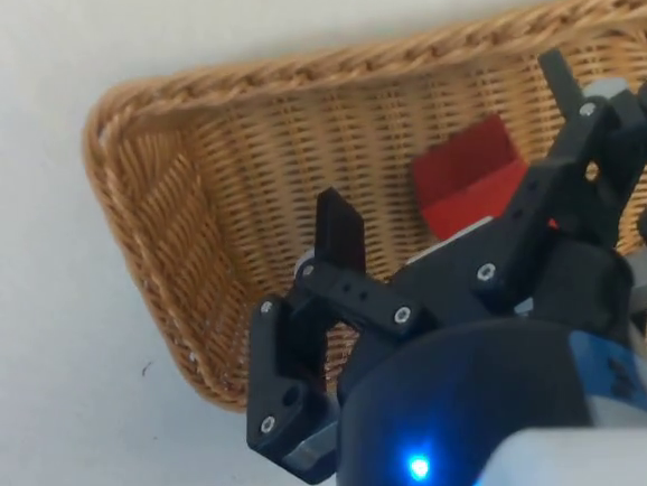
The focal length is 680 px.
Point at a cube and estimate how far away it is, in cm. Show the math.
Pixel: (465, 176)
Edge pixels: (419, 206), (517, 151)
Span in the image = √((517 − 419)² + (206 − 151)²) = 112 px
Real span ≈ 5.1 cm
Distance = focal length × real span ÷ span in the image = 680 × 5.1 ÷ 112 = 31.0 cm
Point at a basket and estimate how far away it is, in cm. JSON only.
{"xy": [179, 209], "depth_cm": 33.7}
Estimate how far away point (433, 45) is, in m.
0.271
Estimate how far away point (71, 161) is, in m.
0.356
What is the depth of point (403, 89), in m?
0.332
